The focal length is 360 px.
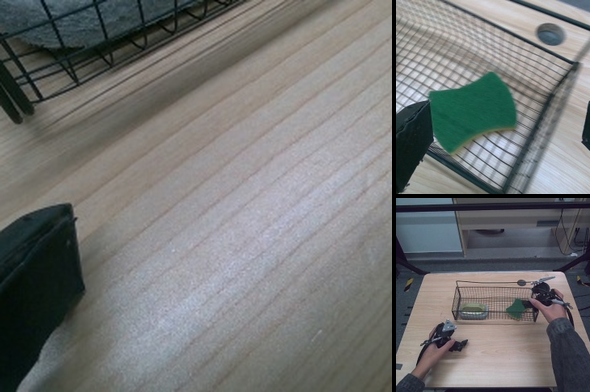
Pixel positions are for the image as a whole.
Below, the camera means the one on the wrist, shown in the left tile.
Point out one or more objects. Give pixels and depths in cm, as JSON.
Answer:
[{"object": "bare table", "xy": [260, 212], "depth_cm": 10.5}]

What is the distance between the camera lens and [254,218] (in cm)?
10.4

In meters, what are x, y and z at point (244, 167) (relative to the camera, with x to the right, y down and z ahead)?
(0.015, -0.009, 0.112)

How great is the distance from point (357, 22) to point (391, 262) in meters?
0.100

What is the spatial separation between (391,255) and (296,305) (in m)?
0.031

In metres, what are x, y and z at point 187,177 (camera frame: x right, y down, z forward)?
(-0.003, -0.006, 0.112)

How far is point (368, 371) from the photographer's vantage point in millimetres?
84

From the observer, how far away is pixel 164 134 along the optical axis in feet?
0.392

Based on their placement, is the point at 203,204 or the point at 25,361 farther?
the point at 203,204

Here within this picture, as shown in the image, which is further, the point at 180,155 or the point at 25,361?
the point at 180,155

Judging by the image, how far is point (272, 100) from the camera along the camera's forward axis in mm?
124

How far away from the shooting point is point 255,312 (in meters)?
0.092

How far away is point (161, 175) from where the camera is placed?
0.368 ft

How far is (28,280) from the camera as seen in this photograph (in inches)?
2.64

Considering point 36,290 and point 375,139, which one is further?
point 375,139

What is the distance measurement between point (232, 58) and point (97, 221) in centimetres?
7.9

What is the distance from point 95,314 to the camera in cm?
9.4

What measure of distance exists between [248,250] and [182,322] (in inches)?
1.04
